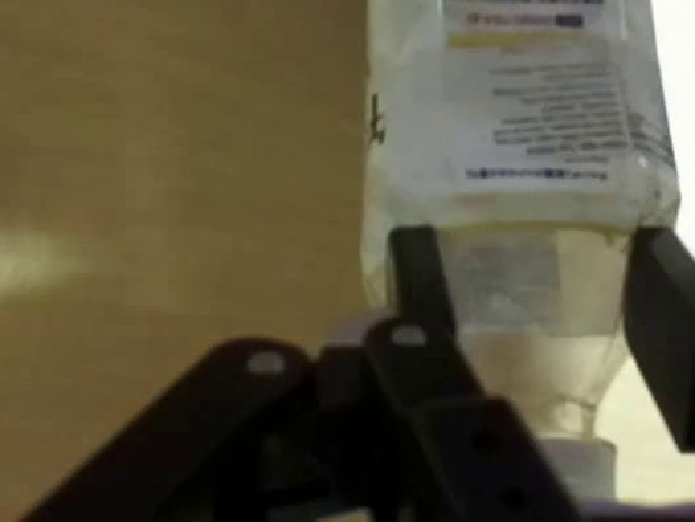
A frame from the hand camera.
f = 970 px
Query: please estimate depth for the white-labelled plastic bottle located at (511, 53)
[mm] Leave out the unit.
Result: 175
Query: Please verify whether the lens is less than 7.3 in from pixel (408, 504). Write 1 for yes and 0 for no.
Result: 1
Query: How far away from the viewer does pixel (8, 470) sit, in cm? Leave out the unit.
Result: 30.7
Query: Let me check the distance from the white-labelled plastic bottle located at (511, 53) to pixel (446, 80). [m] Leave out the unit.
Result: 0.013
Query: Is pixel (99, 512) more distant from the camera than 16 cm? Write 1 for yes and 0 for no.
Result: 0
